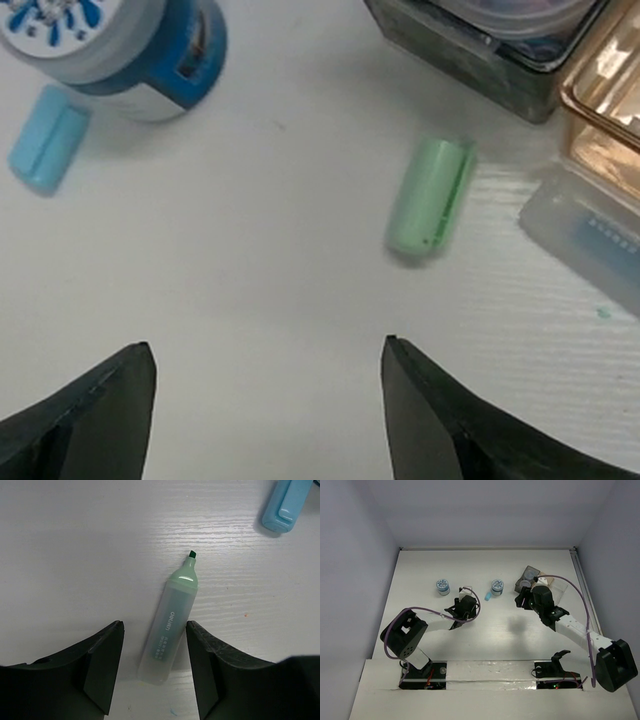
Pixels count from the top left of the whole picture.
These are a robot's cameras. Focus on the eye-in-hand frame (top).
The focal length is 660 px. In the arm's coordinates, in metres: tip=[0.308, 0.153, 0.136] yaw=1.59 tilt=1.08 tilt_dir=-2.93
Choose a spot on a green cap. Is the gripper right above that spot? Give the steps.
Green cap: at (434, 195)
Going straight down, the gripper lands at: (375, 368)
Error right in the picture ≈ 0.027 m
Error up in the picture ≈ 0.057 m
Picture right, in the arm's axes = (cos(yaw), sin(yaw)) = (cos(1.59), sin(1.59)) = (-0.019, 1.000)
Picture up, in the arm's axes = (-sin(yaw), cos(yaw)) = (-1.000, -0.019)
Move = error right × picture right + error up × picture up = 0.027 × (-0.019, 1.000) + 0.057 × (-1.000, -0.019) = (-0.058, 0.026) m
Target = tip + move = (0.308, 0.153) + (-0.058, 0.026) = (0.250, 0.179) m
Distance to move = √((-0.058)² + 0.026²) = 0.064 m
Lined up (within 0.02 m)? 0.064 ≥ 0.02, so no
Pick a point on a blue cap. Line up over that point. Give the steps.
Blue cap: at (47, 140)
Going straight down, the gripper lands at: (375, 368)
Error right in the picture ≈ -0.134 m
Error up in the picture ≈ 0.100 m
Picture right, in the arm's axes = (cos(yaw), sin(yaw)) = (cos(1.59), sin(1.59)) = (-0.019, 1.000)
Picture up, in the arm's axes = (-sin(yaw), cos(yaw)) = (-1.000, -0.019)
Move = error right × picture right + error up × picture up = -0.134 × (-0.019, 1.000) + 0.100 × (-1.000, -0.019) = (-0.097, -0.136) m
Target = tip + move = (0.308, 0.153) + (-0.097, -0.136) = (0.211, 0.017) m
Distance to move = √((-0.097)² + (-0.136)²) = 0.167 m
Already lined up (within 0.02 m)? 0.167 ≥ 0.02, so no
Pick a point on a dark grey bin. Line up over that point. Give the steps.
Dark grey bin: at (420, 7)
Going straight down, the gripper lands at: (375, 368)
Error right in the picture ≈ 0.034 m
Error up in the picture ≈ 0.096 m
Picture right, in the arm's axes = (cos(yaw), sin(yaw)) = (cos(1.59), sin(1.59)) = (-0.019, 1.000)
Picture up, in the arm's axes = (-sin(yaw), cos(yaw)) = (-1.000, -0.019)
Move = error right × picture right + error up × picture up = 0.034 × (-0.019, 1.000) + 0.096 × (-1.000, -0.019) = (-0.097, 0.032) m
Target = tip + move = (0.308, 0.153) + (-0.097, 0.032) = (0.211, 0.185) m
Distance to move = √((-0.097)² + 0.032²) = 0.102 m
Already lined up (within 0.02 m)? 0.102 ≥ 0.02, so no
